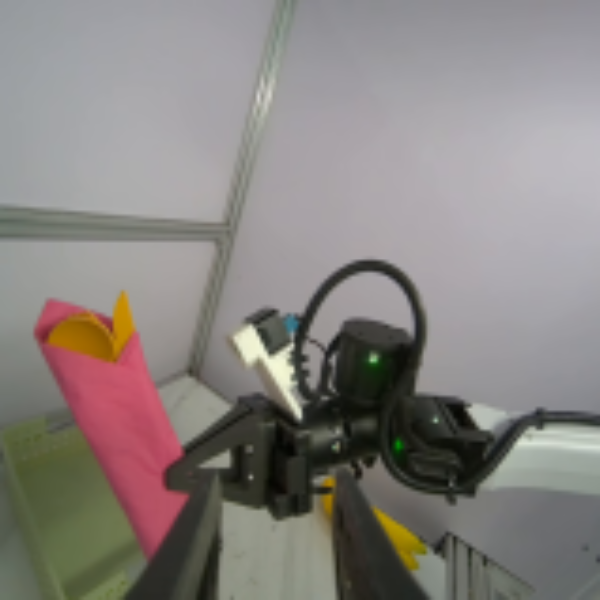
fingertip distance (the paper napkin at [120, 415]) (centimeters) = 19
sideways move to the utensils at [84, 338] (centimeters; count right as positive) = -13
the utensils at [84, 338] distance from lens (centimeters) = 24
